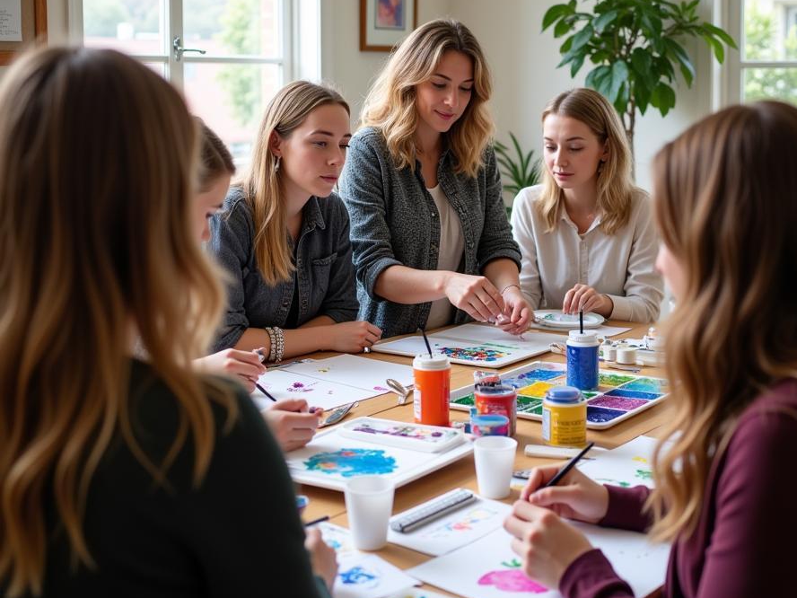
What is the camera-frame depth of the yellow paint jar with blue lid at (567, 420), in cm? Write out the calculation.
Opposite edges: (565, 385), (565, 446)
Physical size across the view ≈ 10.1 cm
Apparent size = 446 - 385 = 61 px
Focal length ≈ 1060 px
Depth = focal length · physical size / apparent size = 1060 · 10.1 / 61 = 175.5 cm
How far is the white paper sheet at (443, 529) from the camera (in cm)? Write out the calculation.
Opposite edges: (401, 546), (509, 505)
Physical size across the view ≈ 15.7 cm
Apparent size = √((509 - 401)² + (546 - 505)²) = 116 px
Depth = focal length · physical size / apparent size = 1060 · 15.7 / 116 = 143.5 cm
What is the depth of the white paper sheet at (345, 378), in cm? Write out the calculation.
Opposite edges: (264, 387), (411, 371)
Physical size across the view ≈ 30.6 cm
Apparent size = √((411 - 264)² + (387 - 371)²) = 148 px
Depth = focal length · physical size / apparent size = 1060 · 30.6 / 148 = 219.2 cm
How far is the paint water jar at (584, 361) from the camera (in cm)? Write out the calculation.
Opposite edges: (582, 331), (582, 392)
Physical size across the view ≈ 12.2 cm
Apparent size = 392 - 331 = 61 px
Depth = focal length · physical size / apparent size = 1060 · 12.2 / 61 = 212.0 cm
